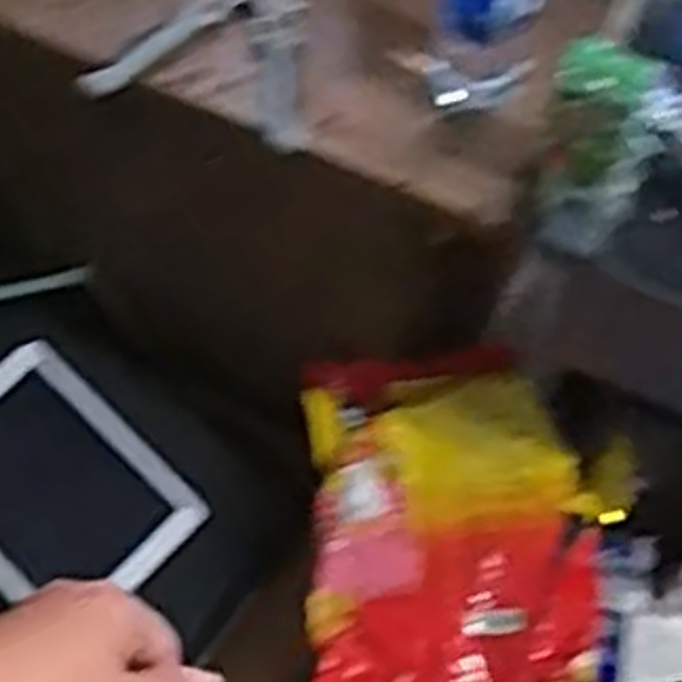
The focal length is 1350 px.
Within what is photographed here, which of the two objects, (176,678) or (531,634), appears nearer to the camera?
(176,678)

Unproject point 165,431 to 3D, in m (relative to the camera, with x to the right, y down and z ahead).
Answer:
(-0.162, 0.083, 1.265)

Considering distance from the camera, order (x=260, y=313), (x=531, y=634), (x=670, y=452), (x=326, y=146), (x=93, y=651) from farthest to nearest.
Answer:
1. (x=670, y=452)
2. (x=260, y=313)
3. (x=531, y=634)
4. (x=326, y=146)
5. (x=93, y=651)

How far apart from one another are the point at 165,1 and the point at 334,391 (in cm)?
38.7

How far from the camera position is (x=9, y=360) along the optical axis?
1253mm

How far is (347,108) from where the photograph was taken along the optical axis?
2.769 feet

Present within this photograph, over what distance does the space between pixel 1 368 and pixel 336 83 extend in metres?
0.531

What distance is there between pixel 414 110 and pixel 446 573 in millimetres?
385

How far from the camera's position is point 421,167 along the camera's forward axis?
0.828 m

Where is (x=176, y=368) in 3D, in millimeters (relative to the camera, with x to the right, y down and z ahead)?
(-150, 24, 1242)

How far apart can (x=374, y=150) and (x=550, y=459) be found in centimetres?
35.1

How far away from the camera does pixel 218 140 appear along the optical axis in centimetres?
119.1

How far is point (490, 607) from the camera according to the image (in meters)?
1.040

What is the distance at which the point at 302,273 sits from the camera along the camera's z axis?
1180 mm

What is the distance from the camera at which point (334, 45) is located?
0.871 metres

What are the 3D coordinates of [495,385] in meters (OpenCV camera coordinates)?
(0.124, 0.035, 1.088)

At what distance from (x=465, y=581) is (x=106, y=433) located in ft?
1.239

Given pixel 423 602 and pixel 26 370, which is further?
pixel 26 370

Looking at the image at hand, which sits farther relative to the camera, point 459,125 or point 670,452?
point 670,452

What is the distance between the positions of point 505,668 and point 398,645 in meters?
0.084

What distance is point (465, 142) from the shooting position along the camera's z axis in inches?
33.05

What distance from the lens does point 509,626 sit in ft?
3.384

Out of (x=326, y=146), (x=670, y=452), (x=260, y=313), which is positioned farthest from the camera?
(x=670, y=452)
